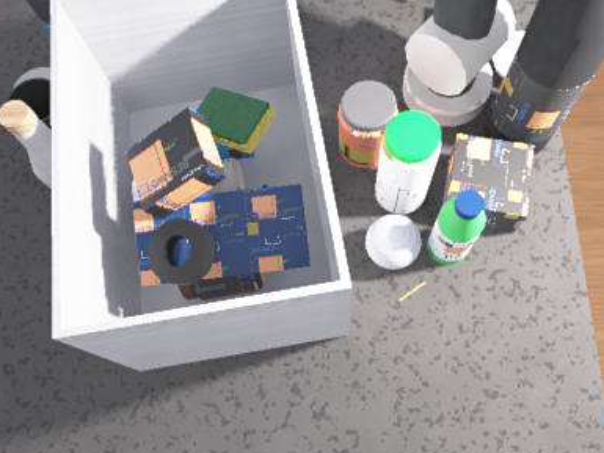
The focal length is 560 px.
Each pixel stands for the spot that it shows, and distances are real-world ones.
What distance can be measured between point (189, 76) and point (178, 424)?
0.452m

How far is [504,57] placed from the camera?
2.654 feet

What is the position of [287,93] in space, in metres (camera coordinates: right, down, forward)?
(-0.020, -0.192, 0.815)

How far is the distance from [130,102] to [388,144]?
39.6cm

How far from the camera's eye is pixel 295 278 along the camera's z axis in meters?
0.711

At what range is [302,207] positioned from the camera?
0.604m

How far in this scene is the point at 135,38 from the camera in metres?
0.690

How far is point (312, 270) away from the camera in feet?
2.341

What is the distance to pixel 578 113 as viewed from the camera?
70.01 inches

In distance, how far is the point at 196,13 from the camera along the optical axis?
0.668 metres

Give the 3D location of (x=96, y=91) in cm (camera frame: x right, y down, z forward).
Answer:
(-25.1, -16.4, 69.4)

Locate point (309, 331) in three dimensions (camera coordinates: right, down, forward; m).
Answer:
(0.009, 0.119, 0.625)

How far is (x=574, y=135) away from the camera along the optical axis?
5.743 feet

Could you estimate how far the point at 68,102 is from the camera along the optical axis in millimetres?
596
